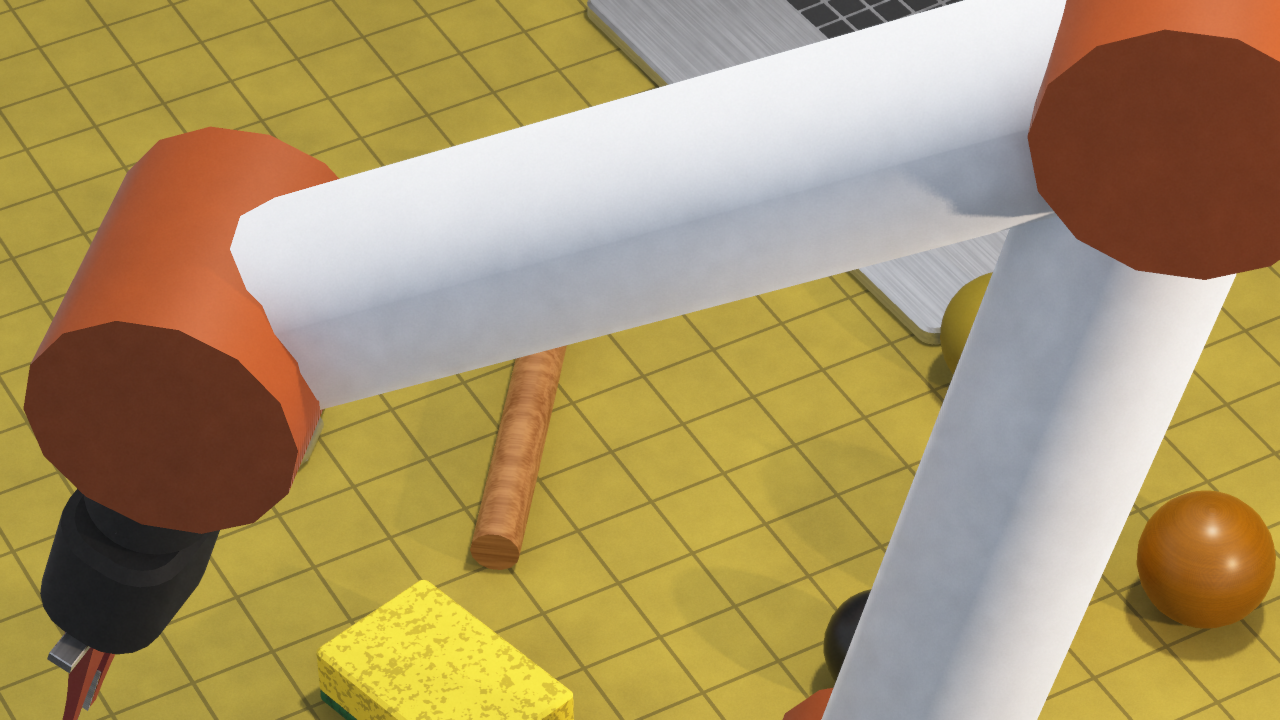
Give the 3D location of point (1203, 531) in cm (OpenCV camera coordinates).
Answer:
(26.9, 8.2, 177.2)

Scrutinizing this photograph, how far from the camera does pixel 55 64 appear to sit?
2155mm

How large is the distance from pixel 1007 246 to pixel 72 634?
16.90 inches

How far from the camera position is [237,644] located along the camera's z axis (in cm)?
181.2

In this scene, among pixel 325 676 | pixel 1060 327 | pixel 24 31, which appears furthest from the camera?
pixel 24 31

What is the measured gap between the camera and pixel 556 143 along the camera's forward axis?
1307mm

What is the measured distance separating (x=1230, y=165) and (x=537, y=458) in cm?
72.0

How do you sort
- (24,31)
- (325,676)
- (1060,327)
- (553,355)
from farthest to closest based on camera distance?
1. (24,31)
2. (553,355)
3. (325,676)
4. (1060,327)

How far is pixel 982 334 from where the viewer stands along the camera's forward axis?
1341 millimetres

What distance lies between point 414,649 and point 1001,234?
446 mm

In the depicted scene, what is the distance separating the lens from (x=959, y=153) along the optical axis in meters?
1.247

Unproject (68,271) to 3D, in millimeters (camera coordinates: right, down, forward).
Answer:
(-310, -48, 2019)

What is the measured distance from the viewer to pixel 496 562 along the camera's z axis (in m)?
1.843

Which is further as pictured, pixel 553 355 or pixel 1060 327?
pixel 553 355

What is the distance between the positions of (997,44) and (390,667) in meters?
0.614

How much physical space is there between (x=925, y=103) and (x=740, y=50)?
0.896 m

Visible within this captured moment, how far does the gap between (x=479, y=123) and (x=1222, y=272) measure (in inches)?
36.19

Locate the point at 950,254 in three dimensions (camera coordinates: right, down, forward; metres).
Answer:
(0.167, -0.057, 2.004)

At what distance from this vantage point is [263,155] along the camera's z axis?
1.383m

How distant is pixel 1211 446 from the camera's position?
1909mm

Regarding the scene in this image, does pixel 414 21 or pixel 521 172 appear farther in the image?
pixel 414 21

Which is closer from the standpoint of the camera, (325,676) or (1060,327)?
(1060,327)

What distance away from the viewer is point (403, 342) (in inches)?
52.25
